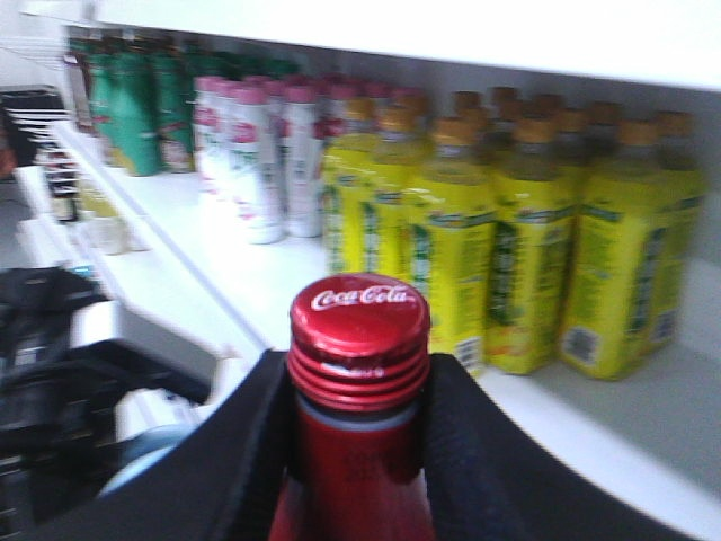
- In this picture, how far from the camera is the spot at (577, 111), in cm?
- It's about 46.1 centimetres away.
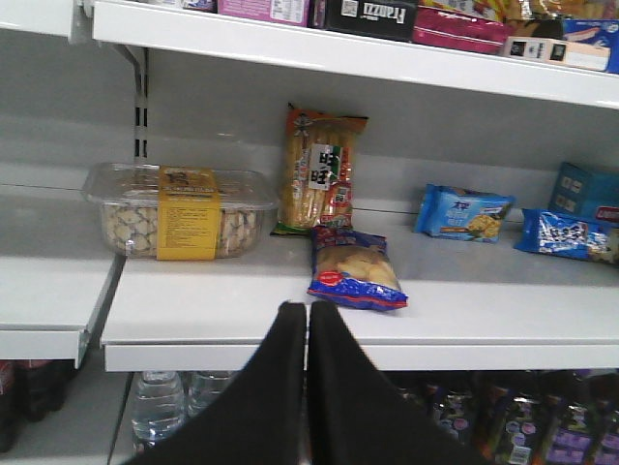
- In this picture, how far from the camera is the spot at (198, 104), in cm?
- It's about 74.7 centimetres away.
